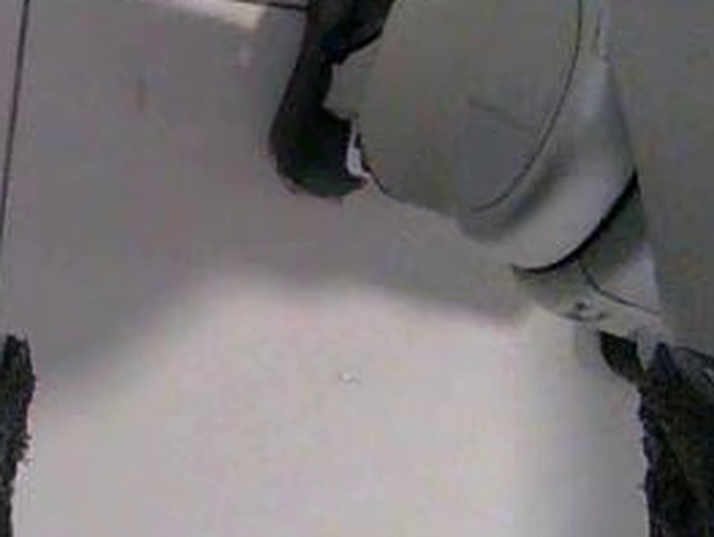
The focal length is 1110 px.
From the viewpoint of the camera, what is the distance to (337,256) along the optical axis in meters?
0.597

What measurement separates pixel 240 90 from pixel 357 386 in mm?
174

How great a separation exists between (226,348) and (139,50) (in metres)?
0.165

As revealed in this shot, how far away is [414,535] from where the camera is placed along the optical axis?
0.642 metres

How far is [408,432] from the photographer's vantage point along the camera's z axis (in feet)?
2.065

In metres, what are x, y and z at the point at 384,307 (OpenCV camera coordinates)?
(0.013, 0.021, 0.610)

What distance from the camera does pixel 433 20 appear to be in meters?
0.299

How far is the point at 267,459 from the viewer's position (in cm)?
61.2

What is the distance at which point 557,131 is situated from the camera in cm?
22.8

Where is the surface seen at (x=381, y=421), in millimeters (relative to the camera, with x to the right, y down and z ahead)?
(11, 83, 624)

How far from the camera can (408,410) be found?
627 millimetres

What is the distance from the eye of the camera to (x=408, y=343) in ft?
2.029

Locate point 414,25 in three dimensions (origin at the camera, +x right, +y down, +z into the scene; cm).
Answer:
(1.6, -7.2, 33.2)

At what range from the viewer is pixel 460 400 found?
24.91 inches
